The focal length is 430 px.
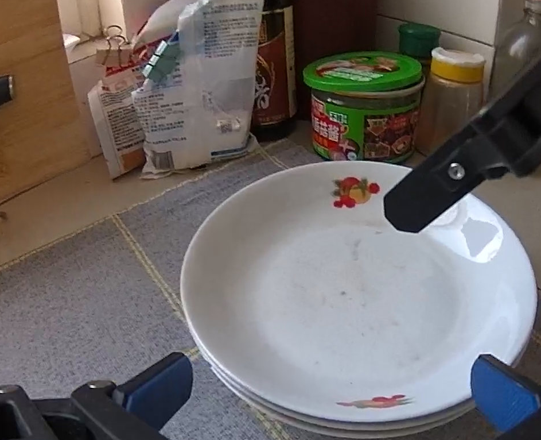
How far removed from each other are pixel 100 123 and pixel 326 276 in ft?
0.82

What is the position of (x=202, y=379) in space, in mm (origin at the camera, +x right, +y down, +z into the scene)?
(-37, 81, 209)

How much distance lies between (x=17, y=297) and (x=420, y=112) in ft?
1.20

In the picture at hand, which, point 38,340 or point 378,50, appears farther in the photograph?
point 378,50

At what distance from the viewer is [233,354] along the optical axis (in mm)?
181

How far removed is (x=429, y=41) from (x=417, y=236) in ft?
0.69

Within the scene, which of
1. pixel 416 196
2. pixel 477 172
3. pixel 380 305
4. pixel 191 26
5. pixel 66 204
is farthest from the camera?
pixel 66 204

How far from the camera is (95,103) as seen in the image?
353mm

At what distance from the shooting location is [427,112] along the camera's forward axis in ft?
1.16

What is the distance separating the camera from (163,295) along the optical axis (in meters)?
0.26

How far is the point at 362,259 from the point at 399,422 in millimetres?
117

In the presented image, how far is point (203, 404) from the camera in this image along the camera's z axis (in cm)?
19.7

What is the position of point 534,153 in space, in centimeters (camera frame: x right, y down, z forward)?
(6.3, -1.8, 8.9)

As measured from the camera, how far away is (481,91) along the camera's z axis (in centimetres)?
32.8

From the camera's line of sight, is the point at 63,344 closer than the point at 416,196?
No

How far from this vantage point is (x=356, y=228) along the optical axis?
0.867 ft

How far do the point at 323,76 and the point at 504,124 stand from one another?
0.26 meters

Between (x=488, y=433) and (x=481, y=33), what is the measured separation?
34.0 cm

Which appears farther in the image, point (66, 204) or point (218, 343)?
point (66, 204)

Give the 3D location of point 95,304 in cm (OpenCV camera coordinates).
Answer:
(-11.5, 5.2, 25.9)

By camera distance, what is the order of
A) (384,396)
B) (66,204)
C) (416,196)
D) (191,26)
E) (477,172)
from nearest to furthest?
(477,172), (416,196), (384,396), (191,26), (66,204)

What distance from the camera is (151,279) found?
10.73 inches

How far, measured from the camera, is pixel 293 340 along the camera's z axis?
0.668ft
